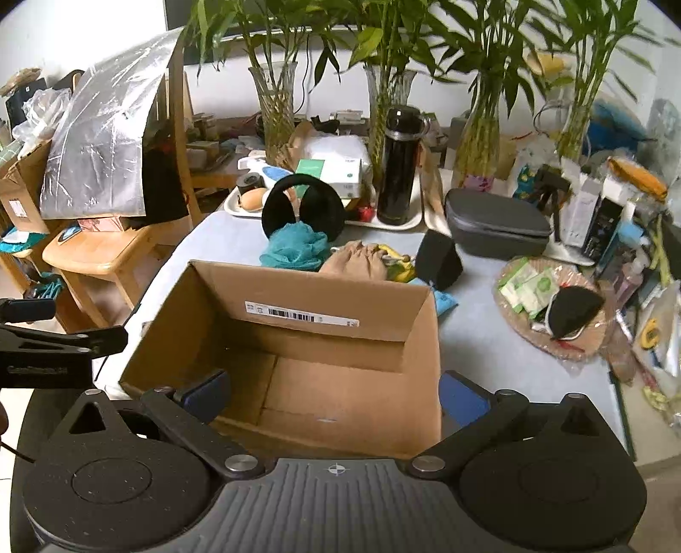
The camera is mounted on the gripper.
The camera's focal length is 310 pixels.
Find the depth of the open cardboard box at (298, 353). Round it. Say it as you would aloud. If it isn't there, say "N/A".
Sixteen inches
Depth ordering question: the tan cloth pouch in front of the point at (128, 406) relative to the camera? If it isn't there, say "N/A".
No
